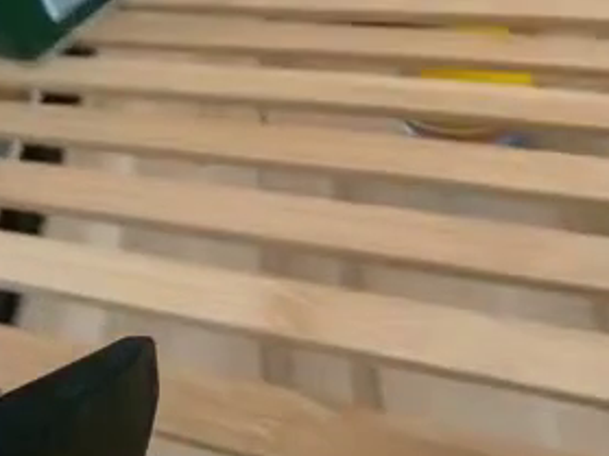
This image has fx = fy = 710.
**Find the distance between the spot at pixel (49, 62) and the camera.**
Close to 257 millimeters.

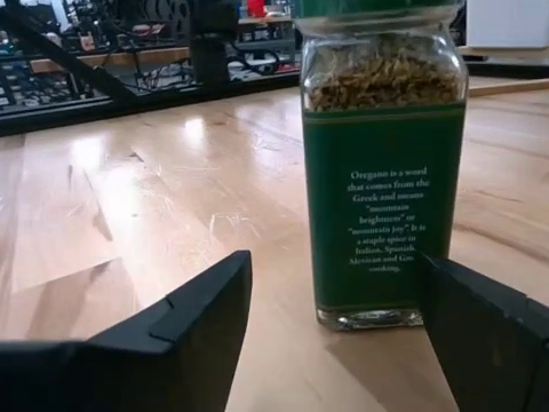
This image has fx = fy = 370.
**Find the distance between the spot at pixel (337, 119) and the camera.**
Close to 94 millimeters.

